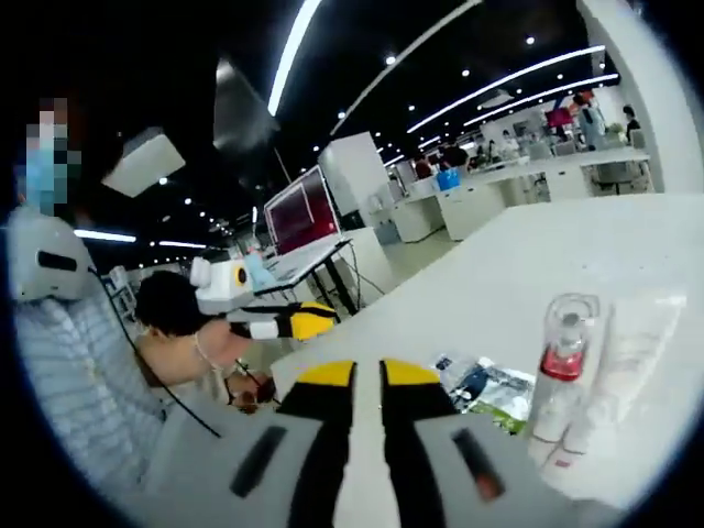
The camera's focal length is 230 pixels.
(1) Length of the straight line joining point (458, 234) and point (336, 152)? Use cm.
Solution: roughly 300.6 cm
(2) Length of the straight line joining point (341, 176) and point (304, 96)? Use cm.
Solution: roughly 200.5 cm
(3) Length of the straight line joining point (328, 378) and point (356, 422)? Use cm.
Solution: roughly 26.3 cm
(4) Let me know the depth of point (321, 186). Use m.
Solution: It's about 0.694 m away.
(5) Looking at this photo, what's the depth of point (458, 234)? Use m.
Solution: Somewhere near 3.025 m.
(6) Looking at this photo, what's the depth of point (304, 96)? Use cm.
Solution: 282.0 cm or so.
